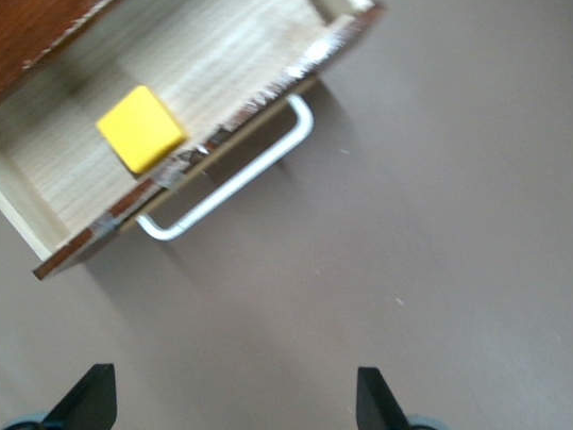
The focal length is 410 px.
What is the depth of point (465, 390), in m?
0.495
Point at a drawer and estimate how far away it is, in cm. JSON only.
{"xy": [234, 56], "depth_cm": 35.2}
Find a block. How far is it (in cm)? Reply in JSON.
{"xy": [139, 129], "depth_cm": 31.4}
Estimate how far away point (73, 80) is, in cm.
35.8
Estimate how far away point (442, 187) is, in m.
0.478
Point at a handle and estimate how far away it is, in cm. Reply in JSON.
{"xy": [234, 183], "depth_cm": 33.9}
